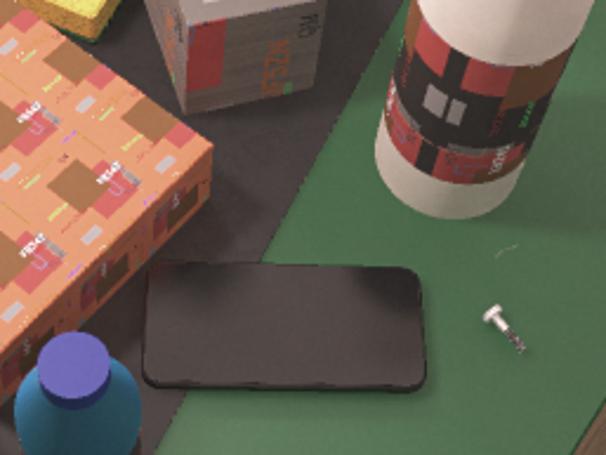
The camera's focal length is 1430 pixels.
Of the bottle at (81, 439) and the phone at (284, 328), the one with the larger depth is the phone.
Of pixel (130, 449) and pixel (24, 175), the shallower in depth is pixel (130, 449).
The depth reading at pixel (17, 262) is 0.73 metres.
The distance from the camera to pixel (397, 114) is 0.79 metres.
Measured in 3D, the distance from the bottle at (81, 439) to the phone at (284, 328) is 0.18 metres.
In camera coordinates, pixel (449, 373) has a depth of 0.79 metres.
